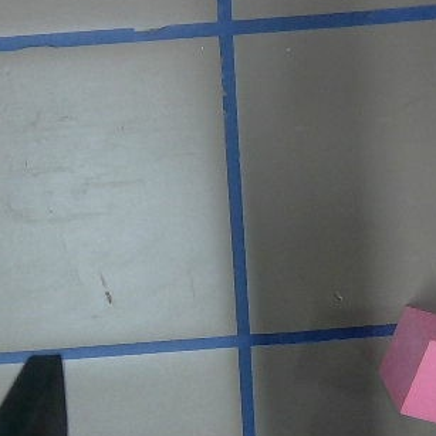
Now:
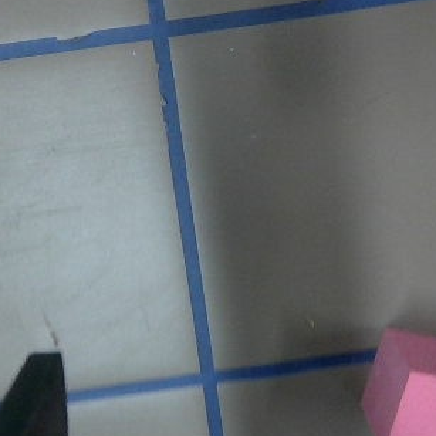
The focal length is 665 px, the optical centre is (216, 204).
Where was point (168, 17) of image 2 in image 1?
[234, 17]
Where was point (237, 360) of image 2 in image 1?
[271, 326]
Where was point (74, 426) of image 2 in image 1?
[119, 377]
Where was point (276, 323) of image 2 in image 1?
[307, 295]
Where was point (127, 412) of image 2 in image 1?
[167, 367]
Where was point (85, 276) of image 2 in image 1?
[141, 242]
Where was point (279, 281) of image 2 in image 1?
[312, 258]
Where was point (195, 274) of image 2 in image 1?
[238, 247]
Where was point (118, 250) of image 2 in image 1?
[172, 221]
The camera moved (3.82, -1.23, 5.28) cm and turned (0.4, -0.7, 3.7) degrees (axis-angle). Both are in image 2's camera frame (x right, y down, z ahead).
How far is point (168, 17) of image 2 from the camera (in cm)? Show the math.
Match in image 1: (234, 17)
Lens distortion: small
Without the rotation = (234, 17) rotated by (-0.4, 0.7, -3.7) degrees = (230, 21)
Parallax in x = 230 - 168 = 62 px
Pixels from centre = 230 - 216 = 14 px
Depth = (focal length * move right - pixels from centre * move ahead) / parallax = (665 * 3.82 - 14 * 5.28) / 62 = (2540.3 - 73.92) / 62 = 2466.38 / 62 = 39.8 cm
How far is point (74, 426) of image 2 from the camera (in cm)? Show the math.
Match in image 1: (119, 377)
Lens distortion: small
Without the rotation = (119, 377) rotated by (-0.4, 0.7, -3.7) degrees = (139, 387)
Parallax in x = 139 - 74 = 65 px
Pixels from centre = 139 - 216 = -77 px
Depth = (focal length * move right - pixels from centre * move ahead) / parallax = (665 * 3.82 - (-77) * 5.28) / 65 = (2540.3 - (-406.56)) / 65 = 2946.86 / 65 = 45.3 cm
